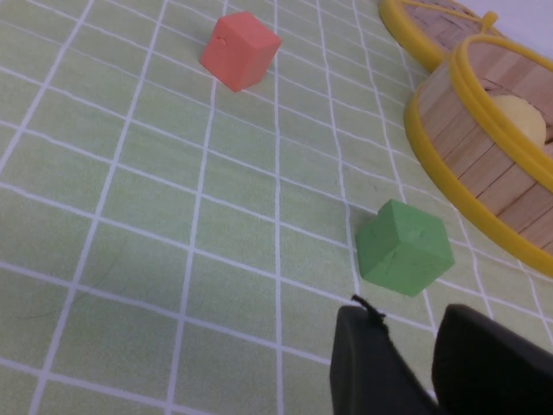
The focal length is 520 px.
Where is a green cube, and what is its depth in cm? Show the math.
Location: (402, 244)
Opposite edges: (357, 232), (451, 266)
Apparent size = √((451 − 357)² + (266 − 232)²) = 100 px
True size ≈ 5.4 cm
Distance = focal length × true size ÷ apparent size = 520 × 5.4 ÷ 100 = 28.1 cm
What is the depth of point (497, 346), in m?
0.097
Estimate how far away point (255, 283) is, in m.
0.260
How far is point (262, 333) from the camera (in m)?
0.242
